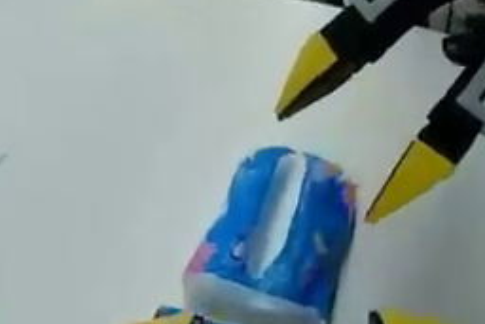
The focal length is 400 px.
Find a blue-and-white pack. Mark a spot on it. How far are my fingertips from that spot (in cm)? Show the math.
Where the fingertips would meet: pixel (267, 296), depth ≈ 12.4 cm
Blue-and-white pack: pixel (264, 271), depth ≈ 22.5 cm
Forward = object depth - fingertip depth = 22.5 - 12.4 = 10.1 cm
Right of the fingertips ≈ -0.4 cm
Down from the fingertips ≈ 2.5 cm
Straight-line distance = √(forward² + right² + down²) = √(10.1² + (-0.4)² + 2.5²) = 10.4 cm
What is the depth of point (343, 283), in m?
0.286
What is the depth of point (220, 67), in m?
0.473
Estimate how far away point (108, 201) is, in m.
0.320
